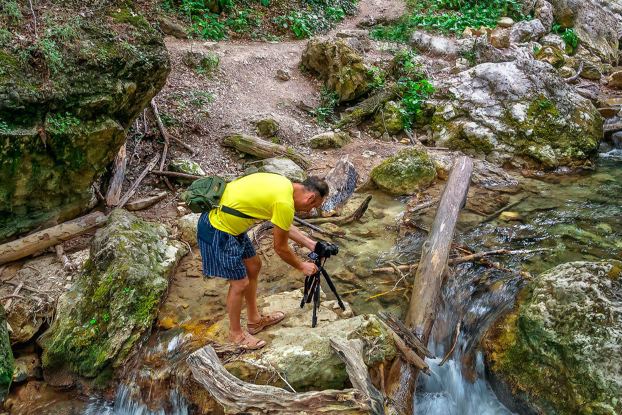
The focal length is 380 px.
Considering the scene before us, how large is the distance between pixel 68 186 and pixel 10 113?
113 cm

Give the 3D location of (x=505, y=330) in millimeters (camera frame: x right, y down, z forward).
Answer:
(1850, 1173, 3671)

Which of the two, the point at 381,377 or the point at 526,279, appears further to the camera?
the point at 526,279

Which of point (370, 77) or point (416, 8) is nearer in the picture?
point (370, 77)

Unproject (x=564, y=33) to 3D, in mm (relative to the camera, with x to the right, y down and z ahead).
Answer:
(8645, -5952, 13539)

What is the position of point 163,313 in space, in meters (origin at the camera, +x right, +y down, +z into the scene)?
(-1.67, 1.20, 4.25)

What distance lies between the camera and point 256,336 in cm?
377

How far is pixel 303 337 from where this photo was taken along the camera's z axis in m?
3.60

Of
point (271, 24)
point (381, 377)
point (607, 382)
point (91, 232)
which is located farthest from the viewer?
point (271, 24)

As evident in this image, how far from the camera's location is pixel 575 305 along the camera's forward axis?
10.7 feet

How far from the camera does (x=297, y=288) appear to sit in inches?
182

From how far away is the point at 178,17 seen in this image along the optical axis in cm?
1038

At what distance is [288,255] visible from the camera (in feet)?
10.7

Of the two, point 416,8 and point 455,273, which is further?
point 416,8

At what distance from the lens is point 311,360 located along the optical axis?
3384 mm

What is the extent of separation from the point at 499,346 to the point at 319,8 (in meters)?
12.1

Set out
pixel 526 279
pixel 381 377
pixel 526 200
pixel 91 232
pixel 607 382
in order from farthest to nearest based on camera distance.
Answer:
pixel 526 200
pixel 91 232
pixel 526 279
pixel 381 377
pixel 607 382

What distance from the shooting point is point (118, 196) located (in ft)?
19.1

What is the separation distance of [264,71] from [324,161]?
12.4ft

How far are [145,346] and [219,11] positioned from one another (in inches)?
404

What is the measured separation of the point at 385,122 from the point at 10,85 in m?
7.09

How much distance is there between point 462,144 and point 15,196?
26.1ft

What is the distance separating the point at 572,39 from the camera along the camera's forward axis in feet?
43.4
